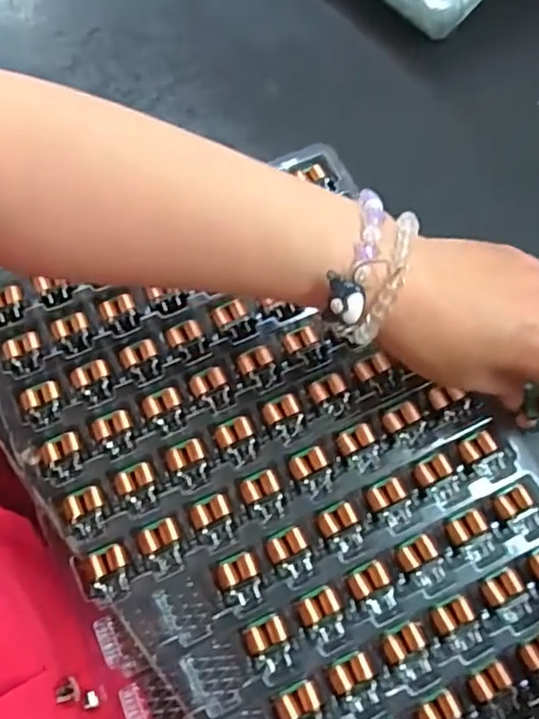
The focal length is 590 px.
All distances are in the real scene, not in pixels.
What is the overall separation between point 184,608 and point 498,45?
43.0cm

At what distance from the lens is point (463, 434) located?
31.0 cm

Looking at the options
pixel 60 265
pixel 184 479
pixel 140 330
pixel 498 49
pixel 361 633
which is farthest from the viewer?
pixel 498 49

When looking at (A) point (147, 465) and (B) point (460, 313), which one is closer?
(B) point (460, 313)

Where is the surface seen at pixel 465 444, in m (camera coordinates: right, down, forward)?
(0.104, 0.045, 0.311)

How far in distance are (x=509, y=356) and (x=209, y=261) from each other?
0.13m

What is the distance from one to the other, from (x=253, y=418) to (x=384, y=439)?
2.79 inches

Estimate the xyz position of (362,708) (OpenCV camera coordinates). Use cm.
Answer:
(4.2, 15.8, 26.1)

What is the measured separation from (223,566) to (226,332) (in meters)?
0.12

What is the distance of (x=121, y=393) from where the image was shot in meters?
0.32

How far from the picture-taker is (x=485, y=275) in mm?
258

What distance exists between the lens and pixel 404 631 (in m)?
0.28

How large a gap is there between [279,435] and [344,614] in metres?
0.09

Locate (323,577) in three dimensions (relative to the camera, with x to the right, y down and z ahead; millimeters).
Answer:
(26, 106, 281)

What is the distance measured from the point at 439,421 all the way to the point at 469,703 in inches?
5.31

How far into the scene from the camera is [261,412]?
1.040ft

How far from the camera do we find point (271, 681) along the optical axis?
0.870 ft

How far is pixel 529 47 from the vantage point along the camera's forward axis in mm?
432

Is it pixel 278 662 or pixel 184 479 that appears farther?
pixel 184 479

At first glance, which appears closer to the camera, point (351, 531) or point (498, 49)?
point (351, 531)

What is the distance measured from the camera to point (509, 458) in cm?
30.5

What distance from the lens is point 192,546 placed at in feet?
0.95

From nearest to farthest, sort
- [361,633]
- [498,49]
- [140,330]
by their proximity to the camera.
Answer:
[361,633], [140,330], [498,49]
